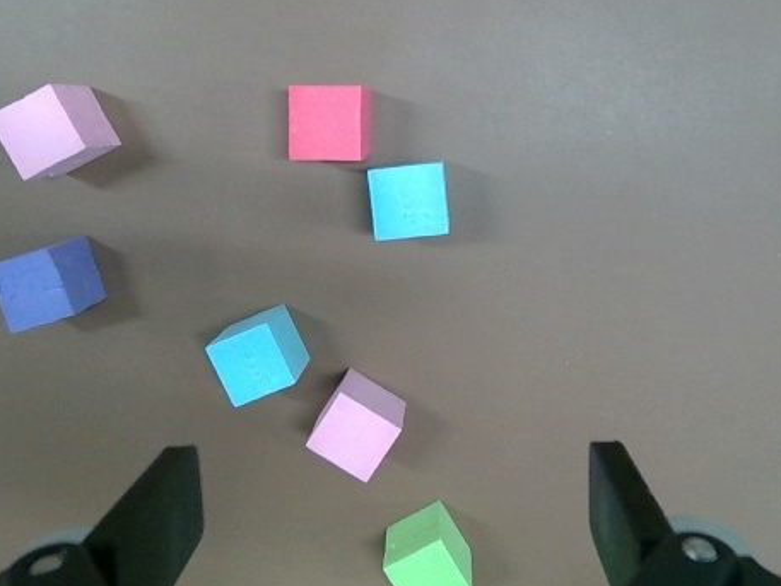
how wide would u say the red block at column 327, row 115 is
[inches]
2.5
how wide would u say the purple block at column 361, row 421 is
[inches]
2.6
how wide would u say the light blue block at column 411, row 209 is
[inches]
2.4
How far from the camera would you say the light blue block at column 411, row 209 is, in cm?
54.0
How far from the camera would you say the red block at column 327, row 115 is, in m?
0.531
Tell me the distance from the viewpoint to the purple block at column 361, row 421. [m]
0.569
